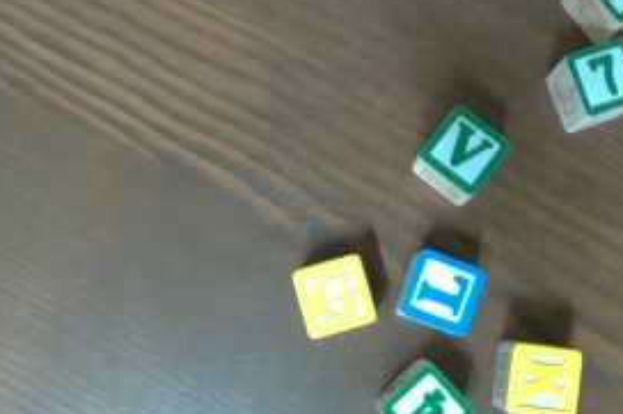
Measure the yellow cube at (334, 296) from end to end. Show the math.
Real size ≈ 3.0 cm
Endpoints: (300, 306), (368, 287)
Apparent size = √((368 − 300)² + (306 − 287)²) = 71 px
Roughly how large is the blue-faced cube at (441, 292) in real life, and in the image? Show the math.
Real size ≈ 3.2 cm
Endpoints: (406, 279), (477, 305)
Apparent size = √((477 − 406)² + (305 − 279)²) = 76 px
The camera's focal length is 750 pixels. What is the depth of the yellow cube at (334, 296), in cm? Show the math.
Depth = focal length × real size ÷ apparent size = 750 × 3.0 ÷ 71 = 31.7 cm
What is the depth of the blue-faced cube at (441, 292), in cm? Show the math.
Depth = focal length × real size ÷ apparent size = 750 × 3.2 ÷ 76 = 31.6 cm
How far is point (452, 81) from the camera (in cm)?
35.8
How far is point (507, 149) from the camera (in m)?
0.326
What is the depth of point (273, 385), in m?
0.344
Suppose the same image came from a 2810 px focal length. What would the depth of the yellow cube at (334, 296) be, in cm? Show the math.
Depth = focal length × real size ÷ apparent size = 2810 × 3.0 ÷ 71 = 118.7 cm
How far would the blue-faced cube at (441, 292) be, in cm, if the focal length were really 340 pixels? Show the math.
Depth = focal length × real size ÷ apparent size = 340 × 3.2 ÷ 76 = 14.3 cm
